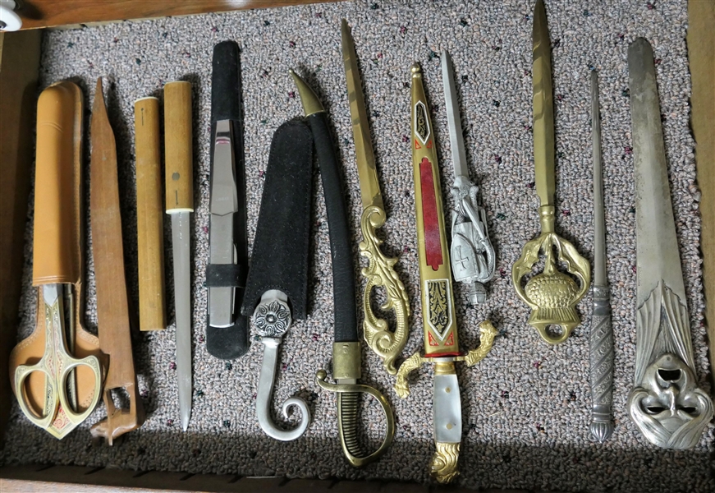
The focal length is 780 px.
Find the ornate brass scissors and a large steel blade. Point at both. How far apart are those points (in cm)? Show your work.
Ornate brass scissors: at (56, 370), depth: about 48.3 cm
Large steel blade: at (650, 181), depth: about 44.9 cm
Difference across the image: about 37.5 cm
Depth difference = 48.3 - 44.9 = 3.4 cm
Total distance = sqrt(difference across the image^2 + depth difference^2) = sqrt(37.5^2 + 3.4^2) = 37.7 cm
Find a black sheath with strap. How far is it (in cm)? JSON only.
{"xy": [226, 209], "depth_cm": 48.2}
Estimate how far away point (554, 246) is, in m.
0.46
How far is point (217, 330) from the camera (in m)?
0.48
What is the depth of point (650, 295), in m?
0.44
